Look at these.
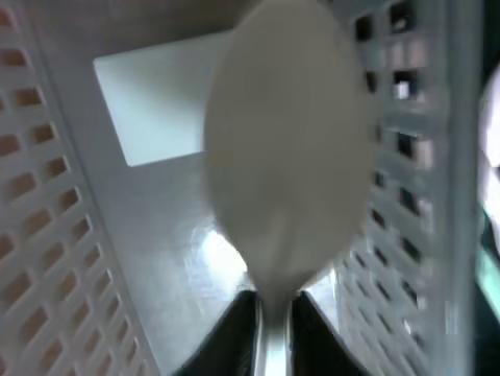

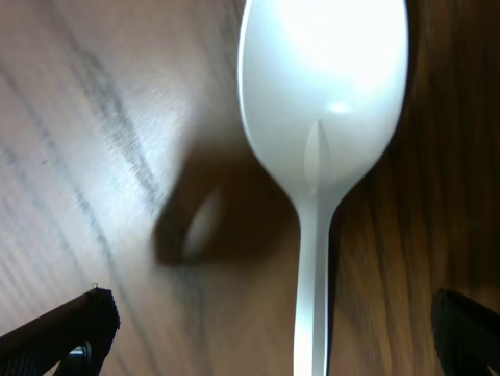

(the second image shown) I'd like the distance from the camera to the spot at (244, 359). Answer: About 4.9 inches.
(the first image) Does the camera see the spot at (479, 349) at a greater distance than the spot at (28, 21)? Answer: Yes.
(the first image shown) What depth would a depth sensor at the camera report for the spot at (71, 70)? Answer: About 5.5 inches.
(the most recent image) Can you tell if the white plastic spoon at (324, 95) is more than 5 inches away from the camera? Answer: No.
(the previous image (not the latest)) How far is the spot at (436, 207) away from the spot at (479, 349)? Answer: About 6.8 inches.
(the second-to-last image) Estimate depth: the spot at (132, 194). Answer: About 6.1 inches.
